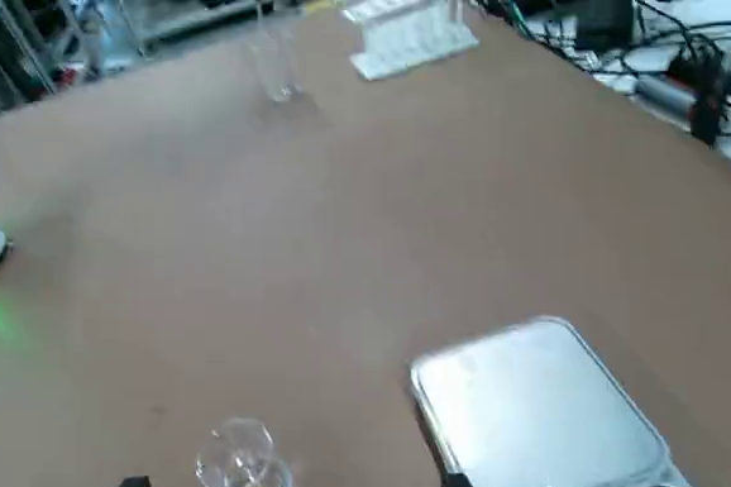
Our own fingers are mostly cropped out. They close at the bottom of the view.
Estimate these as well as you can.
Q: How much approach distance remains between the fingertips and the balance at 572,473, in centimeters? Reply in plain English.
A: Only counting the approach direction, the balance at 572,473 is forward of the fingertip plane by 17.1cm.
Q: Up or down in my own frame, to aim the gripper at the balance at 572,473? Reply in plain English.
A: To aim directly at the balance at 572,473, the end effector must shift, in its own frame, down.
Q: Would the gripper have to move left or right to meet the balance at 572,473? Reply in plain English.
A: Compared with the jaws, the balance at 572,473 is off to the right.
